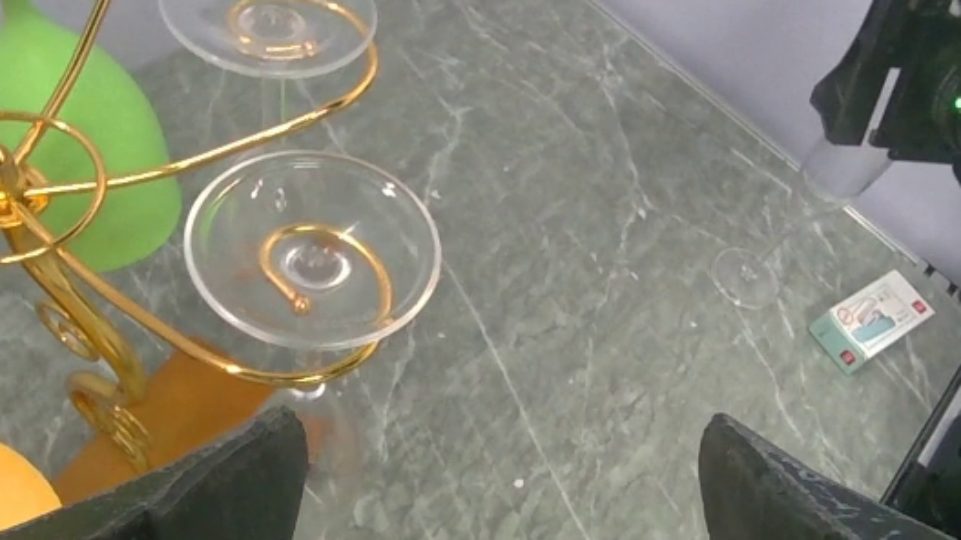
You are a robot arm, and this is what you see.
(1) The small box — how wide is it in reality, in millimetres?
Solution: 55
